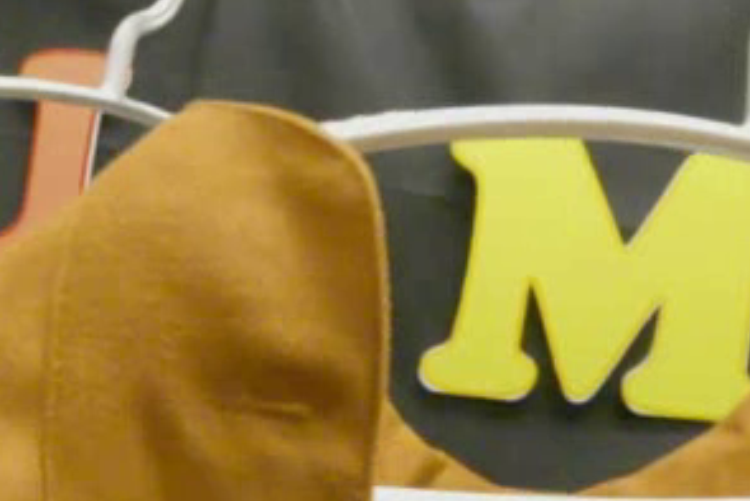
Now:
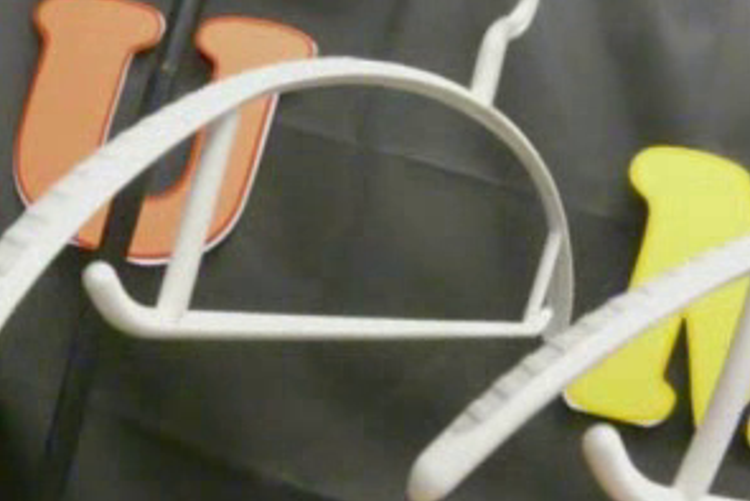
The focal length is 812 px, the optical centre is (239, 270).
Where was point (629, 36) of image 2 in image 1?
[438, 13]
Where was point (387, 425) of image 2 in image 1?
hidden
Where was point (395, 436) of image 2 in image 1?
hidden
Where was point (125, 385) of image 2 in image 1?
out of view
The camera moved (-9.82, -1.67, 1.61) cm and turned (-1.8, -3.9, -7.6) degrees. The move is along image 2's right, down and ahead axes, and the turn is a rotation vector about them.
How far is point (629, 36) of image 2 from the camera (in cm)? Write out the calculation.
Same point in image 1: (438, 13)
Lens distortion: too large to triangulate
Depth by eye: about 67.4 cm
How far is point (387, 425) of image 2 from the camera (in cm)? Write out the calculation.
Same point in image 1: hidden, so can't triangulate
Depth by eye: about 69.7 cm
